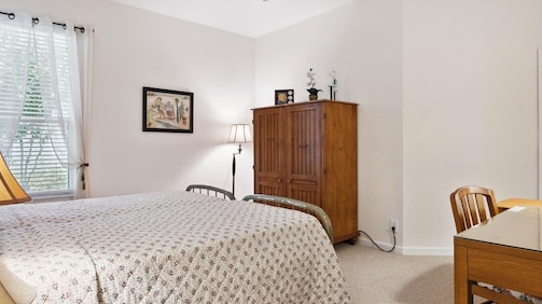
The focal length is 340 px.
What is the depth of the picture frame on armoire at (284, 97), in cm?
449.6
